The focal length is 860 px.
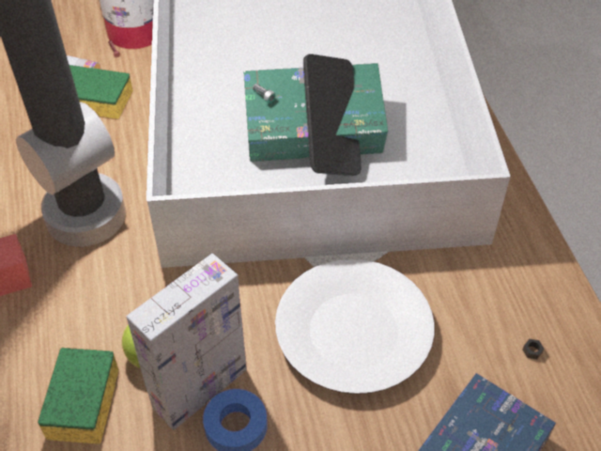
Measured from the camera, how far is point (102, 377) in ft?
2.89

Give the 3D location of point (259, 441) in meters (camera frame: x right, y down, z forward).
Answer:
(-0.041, 0.219, 0.870)

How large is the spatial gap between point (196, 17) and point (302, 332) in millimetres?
601

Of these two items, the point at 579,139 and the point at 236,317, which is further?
the point at 579,139

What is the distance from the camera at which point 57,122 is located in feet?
2.99

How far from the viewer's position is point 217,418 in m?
0.87

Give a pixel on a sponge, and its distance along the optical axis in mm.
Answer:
(79, 396), 868 mm

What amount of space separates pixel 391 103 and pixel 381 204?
277 mm

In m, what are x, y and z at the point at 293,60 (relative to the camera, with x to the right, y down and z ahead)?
(-0.010, -0.242, 1.259)

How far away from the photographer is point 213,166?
3.679 feet

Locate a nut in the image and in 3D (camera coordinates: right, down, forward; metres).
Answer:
(536, 346), at (0.260, 0.133, 0.943)

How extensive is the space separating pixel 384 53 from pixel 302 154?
25.2 centimetres

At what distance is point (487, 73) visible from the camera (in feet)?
8.05

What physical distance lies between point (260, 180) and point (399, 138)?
200 mm

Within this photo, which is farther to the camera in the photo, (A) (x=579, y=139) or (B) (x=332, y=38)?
(A) (x=579, y=139)

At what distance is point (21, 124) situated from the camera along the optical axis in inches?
46.38

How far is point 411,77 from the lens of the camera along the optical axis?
1235 mm

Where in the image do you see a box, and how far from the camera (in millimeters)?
(288, 116), 1090 millimeters

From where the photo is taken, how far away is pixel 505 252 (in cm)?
103.3

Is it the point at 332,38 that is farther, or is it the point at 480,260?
the point at 332,38
